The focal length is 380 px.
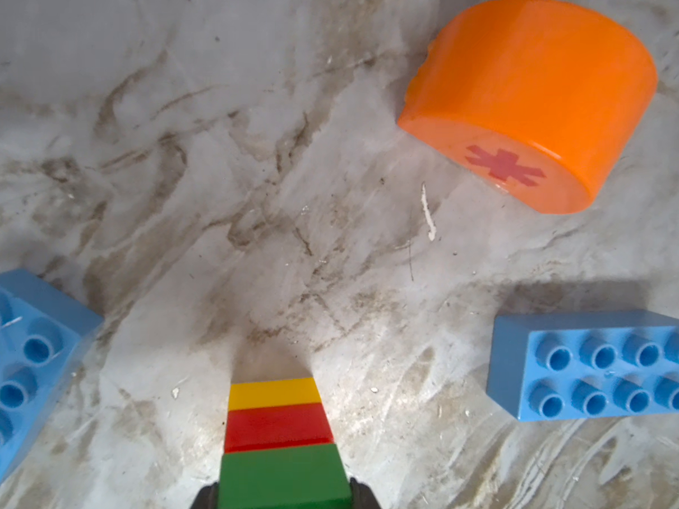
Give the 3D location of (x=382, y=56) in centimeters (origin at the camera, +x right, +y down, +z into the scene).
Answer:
(1.3, -6.0, 13.2)

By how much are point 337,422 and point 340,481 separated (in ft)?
0.20

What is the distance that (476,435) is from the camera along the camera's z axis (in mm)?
160

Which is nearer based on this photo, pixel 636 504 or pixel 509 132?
pixel 509 132

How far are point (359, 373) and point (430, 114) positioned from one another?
87mm

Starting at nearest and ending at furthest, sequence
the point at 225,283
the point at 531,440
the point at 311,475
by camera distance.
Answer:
the point at 311,475, the point at 225,283, the point at 531,440

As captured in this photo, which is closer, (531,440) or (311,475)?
(311,475)

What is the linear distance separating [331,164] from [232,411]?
8.4cm

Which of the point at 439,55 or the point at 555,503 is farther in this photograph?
the point at 555,503

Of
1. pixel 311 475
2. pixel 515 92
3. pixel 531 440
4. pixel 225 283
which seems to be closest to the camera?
pixel 311 475

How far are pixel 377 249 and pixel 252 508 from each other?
0.09m

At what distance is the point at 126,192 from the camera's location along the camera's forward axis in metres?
0.12

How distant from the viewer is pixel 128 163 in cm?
11.8

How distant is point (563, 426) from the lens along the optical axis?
0.552ft

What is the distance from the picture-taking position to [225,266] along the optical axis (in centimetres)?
12.9

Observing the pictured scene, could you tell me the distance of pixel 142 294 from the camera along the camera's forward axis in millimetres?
123

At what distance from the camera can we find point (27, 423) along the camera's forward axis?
0.10 m

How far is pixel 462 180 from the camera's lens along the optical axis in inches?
5.67

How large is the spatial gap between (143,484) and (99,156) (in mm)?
115

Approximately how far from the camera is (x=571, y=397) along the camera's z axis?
143mm

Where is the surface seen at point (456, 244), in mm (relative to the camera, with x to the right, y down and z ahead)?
(42, -3, 147)

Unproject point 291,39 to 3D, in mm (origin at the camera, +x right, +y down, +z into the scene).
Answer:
(-16, -63, 125)

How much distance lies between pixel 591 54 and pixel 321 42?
0.237 feet
